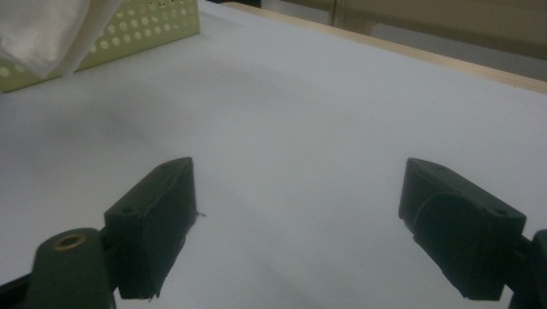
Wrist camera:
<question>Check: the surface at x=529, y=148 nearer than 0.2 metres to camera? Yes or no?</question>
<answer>No</answer>
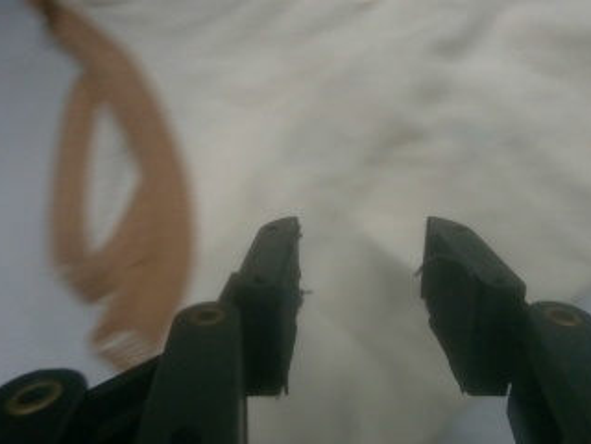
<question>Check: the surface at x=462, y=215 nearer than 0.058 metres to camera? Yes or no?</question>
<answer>No</answer>
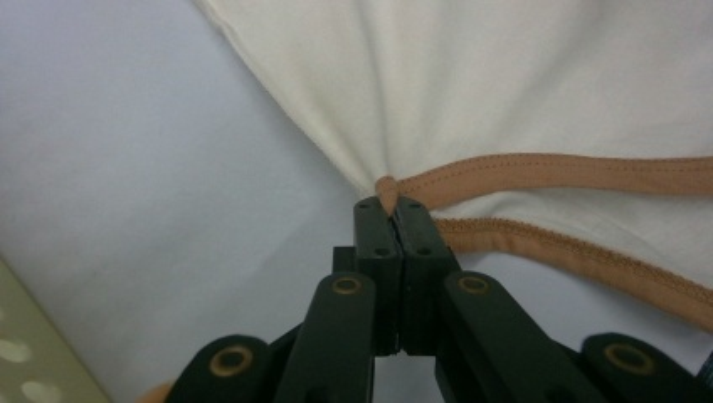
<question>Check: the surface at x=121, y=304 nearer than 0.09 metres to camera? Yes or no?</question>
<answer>No</answer>
